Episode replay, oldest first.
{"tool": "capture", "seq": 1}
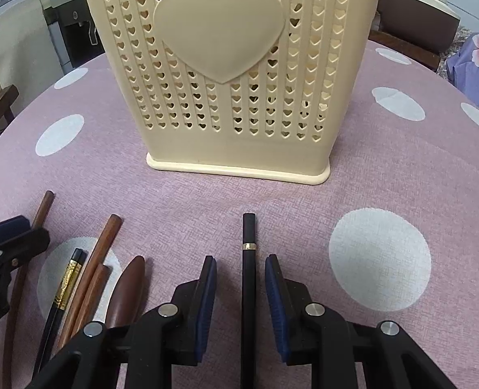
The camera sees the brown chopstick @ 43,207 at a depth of 6.0 inches.
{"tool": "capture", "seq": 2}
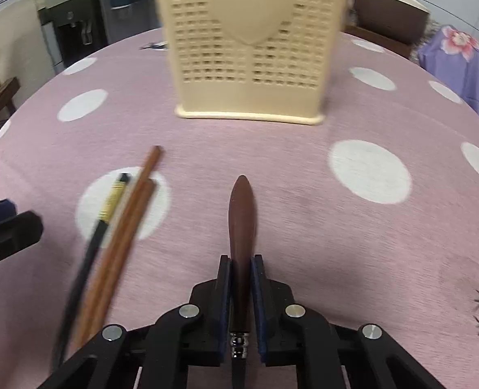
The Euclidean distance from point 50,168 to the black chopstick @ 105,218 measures 4.1 inches.
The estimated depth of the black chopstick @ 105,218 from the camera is 5.6 inches.
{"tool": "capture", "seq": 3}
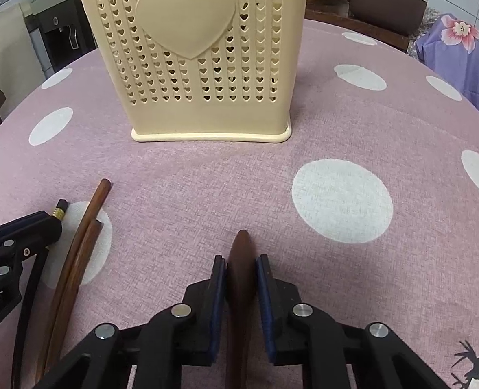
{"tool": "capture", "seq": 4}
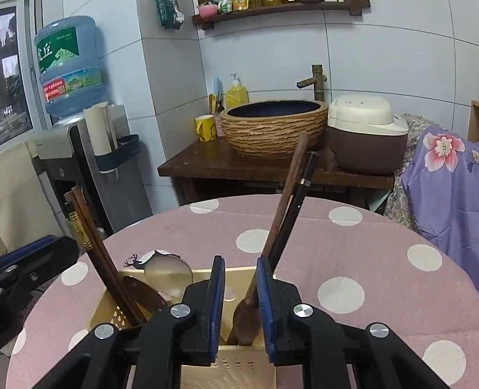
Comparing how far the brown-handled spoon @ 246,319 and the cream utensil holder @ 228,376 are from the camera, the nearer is the brown-handled spoon.
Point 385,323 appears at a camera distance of 10.0 inches.
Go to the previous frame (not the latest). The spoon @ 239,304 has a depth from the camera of 4.2 inches.
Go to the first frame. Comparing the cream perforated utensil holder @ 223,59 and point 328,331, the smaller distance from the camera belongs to point 328,331.
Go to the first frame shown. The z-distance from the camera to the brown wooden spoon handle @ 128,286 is 4.3 inches.
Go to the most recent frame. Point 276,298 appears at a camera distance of 3.4 inches.
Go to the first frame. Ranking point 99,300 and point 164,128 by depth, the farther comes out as point 164,128.
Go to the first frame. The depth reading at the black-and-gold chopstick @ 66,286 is 4.6 inches.
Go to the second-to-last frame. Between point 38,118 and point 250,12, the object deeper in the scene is point 38,118.
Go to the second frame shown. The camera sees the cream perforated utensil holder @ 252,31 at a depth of 5.8 inches.
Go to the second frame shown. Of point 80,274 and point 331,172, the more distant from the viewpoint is point 331,172.
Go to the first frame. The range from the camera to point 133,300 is 4.3 inches.
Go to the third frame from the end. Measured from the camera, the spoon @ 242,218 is 5.7 inches away.
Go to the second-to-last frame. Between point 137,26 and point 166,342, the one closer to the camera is point 166,342.
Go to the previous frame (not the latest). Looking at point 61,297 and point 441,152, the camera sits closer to point 61,297.
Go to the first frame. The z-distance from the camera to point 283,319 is 3.0 inches.
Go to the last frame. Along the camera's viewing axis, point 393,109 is 34.5 inches out.
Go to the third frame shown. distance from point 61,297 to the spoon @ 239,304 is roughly 4.2 inches
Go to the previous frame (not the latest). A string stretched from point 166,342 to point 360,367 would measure 2.4 inches.
